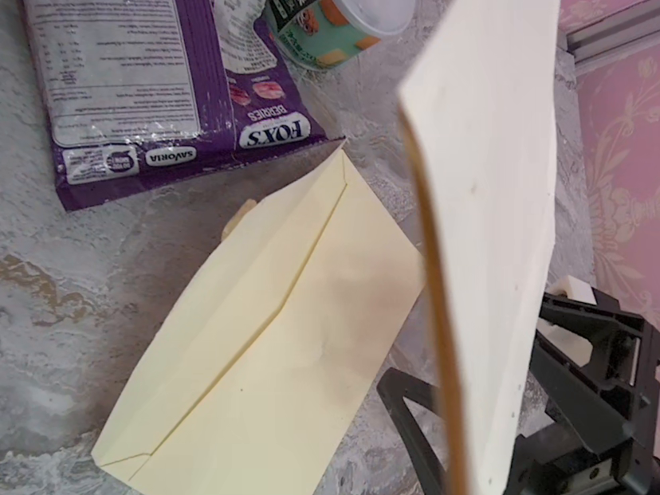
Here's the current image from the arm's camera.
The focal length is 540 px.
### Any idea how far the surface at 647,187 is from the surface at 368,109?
40.4 cm

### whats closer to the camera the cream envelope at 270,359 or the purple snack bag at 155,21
The purple snack bag

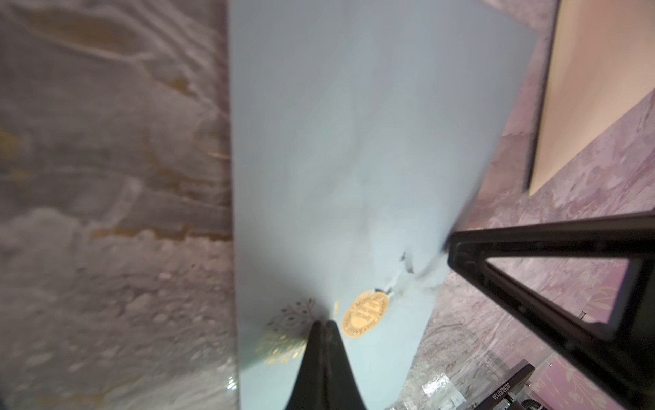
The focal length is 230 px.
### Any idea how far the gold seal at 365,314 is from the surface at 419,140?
7.6 cm

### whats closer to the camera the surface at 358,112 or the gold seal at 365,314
The surface at 358,112

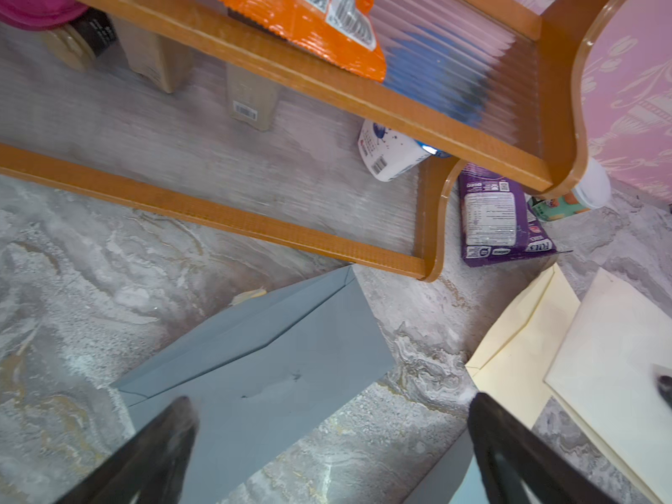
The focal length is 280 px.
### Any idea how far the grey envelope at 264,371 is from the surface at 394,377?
13.4 cm

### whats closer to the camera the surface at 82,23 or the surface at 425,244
The surface at 82,23

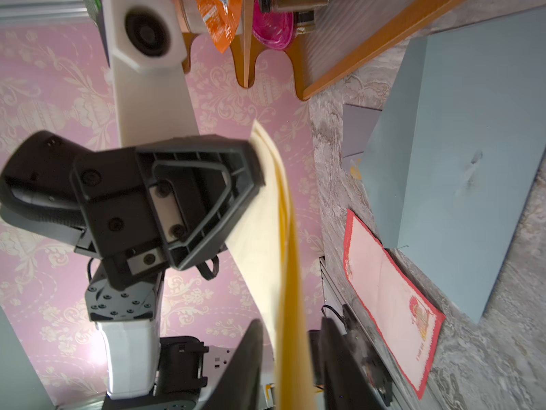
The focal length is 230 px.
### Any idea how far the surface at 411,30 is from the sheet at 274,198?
21.8 cm

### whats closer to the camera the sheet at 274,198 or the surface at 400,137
The sheet at 274,198

